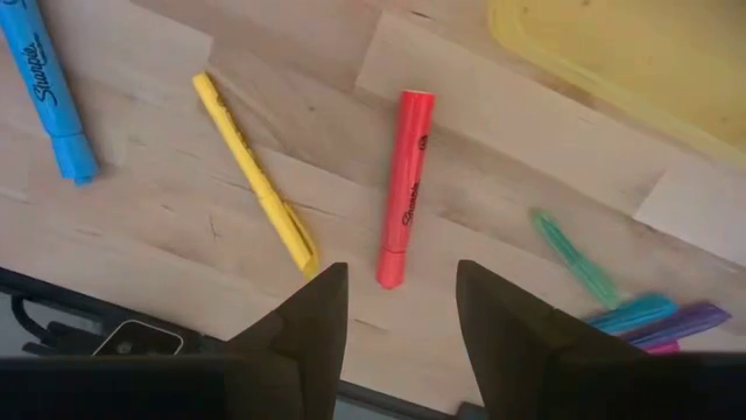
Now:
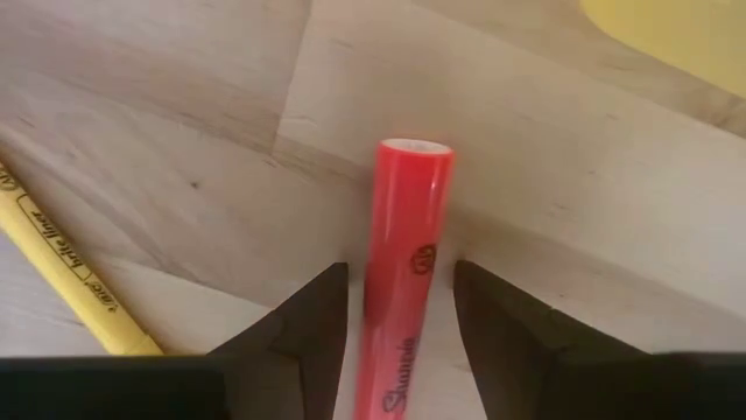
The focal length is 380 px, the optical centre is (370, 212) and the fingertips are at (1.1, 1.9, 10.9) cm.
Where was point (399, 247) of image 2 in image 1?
[413, 137]
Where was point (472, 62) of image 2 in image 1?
[445, 56]
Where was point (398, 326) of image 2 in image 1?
[410, 176]
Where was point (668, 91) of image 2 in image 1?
[528, 73]
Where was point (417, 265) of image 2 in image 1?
[420, 145]
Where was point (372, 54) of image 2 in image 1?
[401, 49]
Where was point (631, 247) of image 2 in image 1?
[512, 145]
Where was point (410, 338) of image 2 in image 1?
[416, 183]
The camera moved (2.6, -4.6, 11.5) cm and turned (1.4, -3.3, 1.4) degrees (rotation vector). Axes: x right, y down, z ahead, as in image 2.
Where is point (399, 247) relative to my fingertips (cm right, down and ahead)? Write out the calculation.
Same point in image 1: (413, 137)
Lens distortion: small
With the camera's turn undone = (413, 137) rotated by (-1.4, 3.3, -1.4) degrees = (433, 145)
Parallax in y = 145 − 247 = -102 px
Pixels from centre = 145 − 212 = -67 px
Depth = (focal length × move down − pixels from centre × move ahead) ÷ parallax = (380 × (-4.6) − (-67) × 11.5) ÷ (-102) = (-1748 − (-770.5)) ÷ (-102) = -977.5 ÷ (-102) = 9.6 cm
Right of the camera = (x − centre x) × depth ÷ focal length = (399 − 370) × 9.6 ÷ 380 = 0.7 cm
Down from the camera = (y − centre y) × depth ÷ focal length = (247 − 212) × 9.6 ÷ 380 = 0.9 cm
Offset = (right, down, depth) − fingertips = (0.7, 0.9, 9.6) − (1.1, 1.9, 10.9) = (-0.4, -1.0, -1.3) cm
Would the fingertips close on that exact spot? maybe
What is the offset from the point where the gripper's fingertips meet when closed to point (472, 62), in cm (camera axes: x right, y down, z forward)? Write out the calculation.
Same point in image 1: (445, 56)
Lens distortion: small
With the camera's turn undone = (445, 56) rotated by (-1.4, 3.3, -1.4) degrees = (463, 63)
Parallax in x = 463 − 472 = -9 px, too small to triangulate
Depth ≈ 9.2 cm
Right of the camera = (x − centre x) × depth ÷ focal length = (472 − 370) × 9.2 ÷ 380 = 2.5 cm
Down from the camera = (y − centre y) × depth ÷ focal length = (62 − 212) × 9.2 ÷ 380 = -3.6 cm
Offset = (right, down, depth) − fingertips = (2.5, -3.6, 9.2) − (1.1, 1.9, 10.9) = (1.4, -5.5, -1.7) cm
Would the fingertips close on that exact spot? no
